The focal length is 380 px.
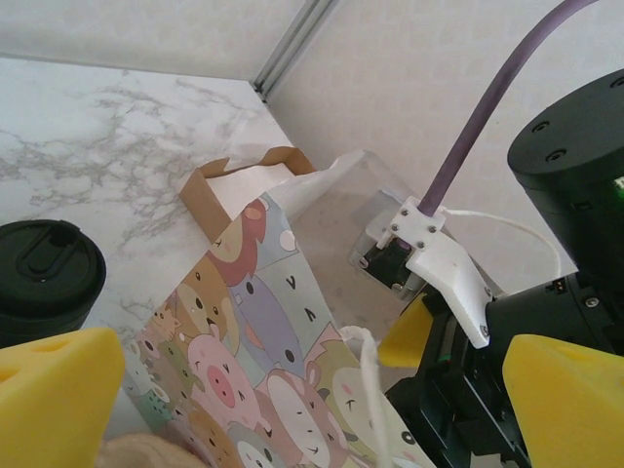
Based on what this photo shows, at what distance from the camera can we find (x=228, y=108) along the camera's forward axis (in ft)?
2.153

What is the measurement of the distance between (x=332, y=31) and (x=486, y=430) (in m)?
0.705

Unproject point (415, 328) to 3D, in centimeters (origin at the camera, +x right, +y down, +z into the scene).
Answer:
(7.3, 6.7, 26.5)

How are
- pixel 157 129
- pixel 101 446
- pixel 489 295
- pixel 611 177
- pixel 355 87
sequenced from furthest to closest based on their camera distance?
pixel 355 87 → pixel 157 129 → pixel 101 446 → pixel 489 295 → pixel 611 177

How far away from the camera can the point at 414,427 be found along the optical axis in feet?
0.507

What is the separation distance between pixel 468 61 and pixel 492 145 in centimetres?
13.3

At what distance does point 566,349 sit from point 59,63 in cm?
60.1

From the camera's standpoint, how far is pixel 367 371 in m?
0.151

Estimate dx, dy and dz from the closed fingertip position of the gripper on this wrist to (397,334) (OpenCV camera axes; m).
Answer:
(0.061, 0.044, 0.179)

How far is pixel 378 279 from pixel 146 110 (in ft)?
1.561

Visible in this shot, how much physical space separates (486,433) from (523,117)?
0.521 metres

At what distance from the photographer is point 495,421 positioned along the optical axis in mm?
158

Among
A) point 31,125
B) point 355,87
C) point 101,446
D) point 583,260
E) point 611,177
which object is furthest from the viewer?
point 355,87

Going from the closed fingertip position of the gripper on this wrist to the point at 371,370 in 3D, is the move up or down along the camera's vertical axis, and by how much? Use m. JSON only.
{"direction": "down", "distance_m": 0.026}

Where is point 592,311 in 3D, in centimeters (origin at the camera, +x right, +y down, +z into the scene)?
(11.7, 3.3, 15.7)

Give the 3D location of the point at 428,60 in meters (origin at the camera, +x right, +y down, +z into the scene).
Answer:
(0.190, -0.277, 0.612)

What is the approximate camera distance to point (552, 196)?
127mm

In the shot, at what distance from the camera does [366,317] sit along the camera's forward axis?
296 mm

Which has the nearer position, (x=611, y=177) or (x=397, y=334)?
(x=611, y=177)

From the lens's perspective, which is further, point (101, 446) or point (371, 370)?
point (101, 446)

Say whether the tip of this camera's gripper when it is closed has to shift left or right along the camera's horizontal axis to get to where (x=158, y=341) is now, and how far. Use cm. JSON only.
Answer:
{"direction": "left", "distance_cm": 10.6}

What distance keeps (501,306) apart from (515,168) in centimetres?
8.2

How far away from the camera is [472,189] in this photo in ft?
2.024

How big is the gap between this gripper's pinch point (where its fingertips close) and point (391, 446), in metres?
0.082

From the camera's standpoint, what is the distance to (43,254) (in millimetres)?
280

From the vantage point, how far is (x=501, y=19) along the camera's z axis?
1.768 ft
